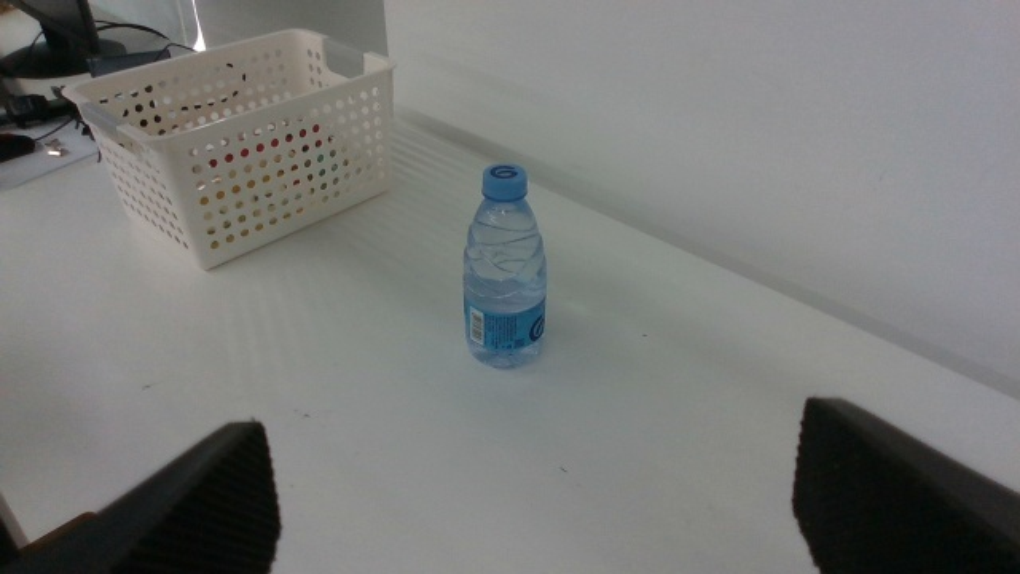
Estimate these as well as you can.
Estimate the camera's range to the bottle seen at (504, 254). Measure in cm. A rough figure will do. approximately 52 centimeters
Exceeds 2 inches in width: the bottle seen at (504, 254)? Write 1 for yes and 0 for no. 1
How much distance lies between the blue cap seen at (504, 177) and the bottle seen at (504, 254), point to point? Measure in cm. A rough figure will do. approximately 5 centimeters
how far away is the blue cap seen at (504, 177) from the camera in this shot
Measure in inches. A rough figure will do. approximately 20 inches
